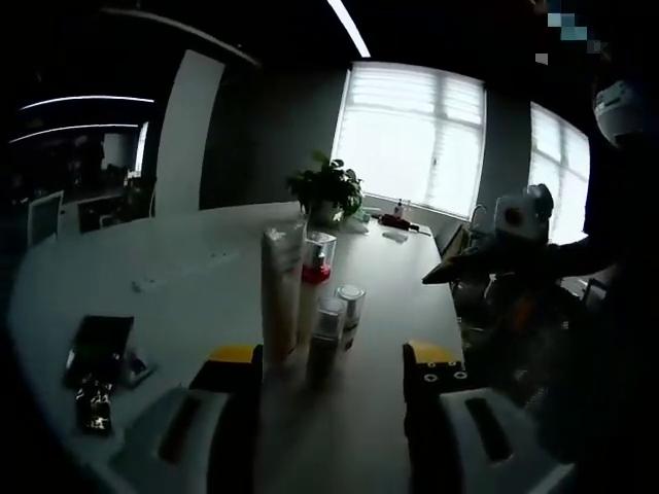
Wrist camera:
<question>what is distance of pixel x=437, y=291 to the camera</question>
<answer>537 mm from the camera.</answer>
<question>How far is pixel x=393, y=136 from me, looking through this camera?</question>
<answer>Somewhere near 2224 mm.</answer>
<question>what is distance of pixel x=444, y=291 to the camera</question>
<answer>I'd estimate 542 mm.</answer>
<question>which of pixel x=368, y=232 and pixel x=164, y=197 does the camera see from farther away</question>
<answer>Pixel x=164, y=197 is further away.</answer>
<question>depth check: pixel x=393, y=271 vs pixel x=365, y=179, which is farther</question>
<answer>Pixel x=365, y=179 is further away.</answer>
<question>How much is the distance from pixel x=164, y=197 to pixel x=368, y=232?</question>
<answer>Roughly 2499 mm.</answer>
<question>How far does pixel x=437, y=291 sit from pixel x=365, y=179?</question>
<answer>Straight line: 2146 mm.</answer>
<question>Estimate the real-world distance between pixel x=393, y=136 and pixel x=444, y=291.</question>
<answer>Approximately 2230 mm.</answer>
